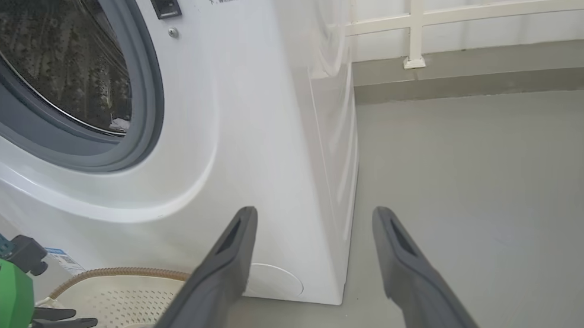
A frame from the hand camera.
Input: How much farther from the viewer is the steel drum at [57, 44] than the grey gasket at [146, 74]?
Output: 0.274 m
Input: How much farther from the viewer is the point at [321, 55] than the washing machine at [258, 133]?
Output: 0.054 m
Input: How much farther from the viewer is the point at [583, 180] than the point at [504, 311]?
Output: 0.130 m
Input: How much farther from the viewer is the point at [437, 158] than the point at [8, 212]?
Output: 0.178 m
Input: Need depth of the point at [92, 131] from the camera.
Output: 0.442 m
